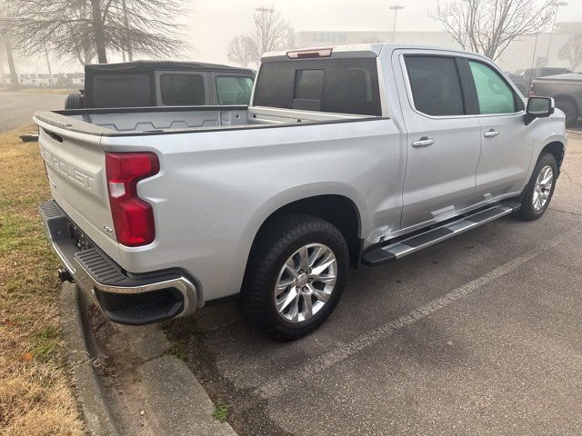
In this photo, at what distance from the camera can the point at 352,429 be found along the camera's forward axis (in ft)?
7.54

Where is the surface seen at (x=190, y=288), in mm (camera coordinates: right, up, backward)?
(-520, -365, -2299)

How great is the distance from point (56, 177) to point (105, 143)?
1120mm

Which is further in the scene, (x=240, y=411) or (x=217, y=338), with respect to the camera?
(x=217, y=338)

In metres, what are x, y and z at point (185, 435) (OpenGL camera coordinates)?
(-0.54, -1.10, -2.25)

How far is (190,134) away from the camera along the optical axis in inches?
85.3

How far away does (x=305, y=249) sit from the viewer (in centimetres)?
281

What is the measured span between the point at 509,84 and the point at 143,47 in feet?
44.1

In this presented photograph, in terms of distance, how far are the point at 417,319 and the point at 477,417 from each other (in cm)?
98

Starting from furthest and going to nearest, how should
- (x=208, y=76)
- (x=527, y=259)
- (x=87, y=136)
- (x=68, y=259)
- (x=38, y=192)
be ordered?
(x=208, y=76), (x=38, y=192), (x=527, y=259), (x=68, y=259), (x=87, y=136)

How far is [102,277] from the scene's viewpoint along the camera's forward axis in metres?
2.23

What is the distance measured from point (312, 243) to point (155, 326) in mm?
1311

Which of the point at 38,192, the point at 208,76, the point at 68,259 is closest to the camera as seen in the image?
the point at 68,259

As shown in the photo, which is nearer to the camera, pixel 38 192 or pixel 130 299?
pixel 130 299

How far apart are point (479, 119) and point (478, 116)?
0.03 metres

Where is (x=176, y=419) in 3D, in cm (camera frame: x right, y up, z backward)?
(-61, -107, -236)

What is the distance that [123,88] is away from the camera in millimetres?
6668

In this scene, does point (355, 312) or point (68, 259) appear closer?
point (68, 259)

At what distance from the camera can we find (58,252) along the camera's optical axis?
9.26 feet

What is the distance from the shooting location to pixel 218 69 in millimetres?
7211

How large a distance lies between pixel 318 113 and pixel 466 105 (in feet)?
4.37

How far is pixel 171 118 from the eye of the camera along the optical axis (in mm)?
3996

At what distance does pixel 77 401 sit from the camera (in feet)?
7.74
